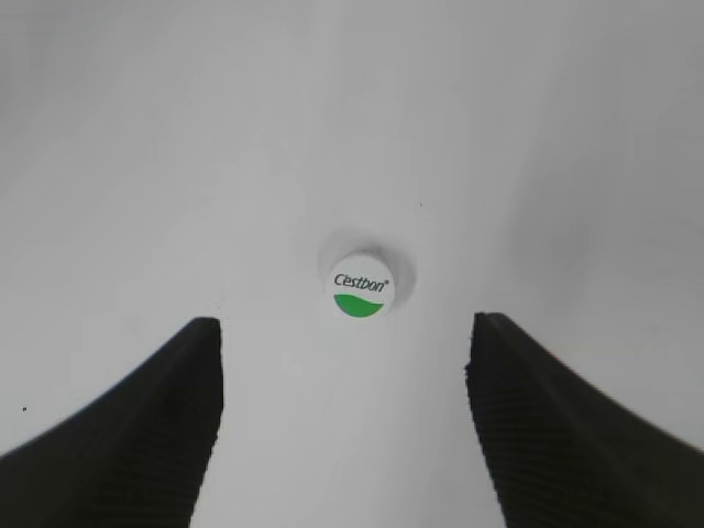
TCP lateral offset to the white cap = 6 mm to the right
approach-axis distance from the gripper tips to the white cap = 93 mm
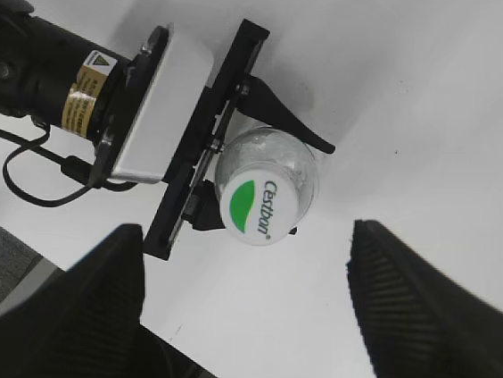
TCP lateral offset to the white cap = 4 mm to the right
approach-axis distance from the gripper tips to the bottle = 58 mm
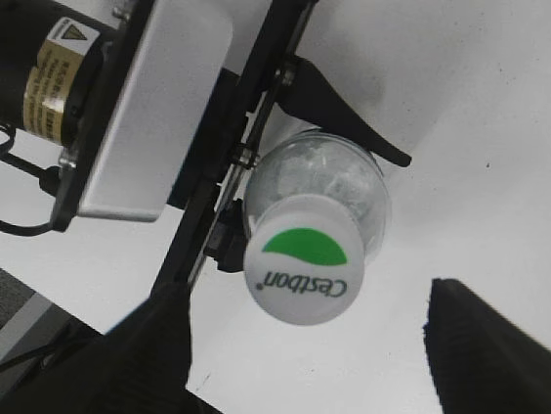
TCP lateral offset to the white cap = 1 mm to the left
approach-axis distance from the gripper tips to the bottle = 18 mm
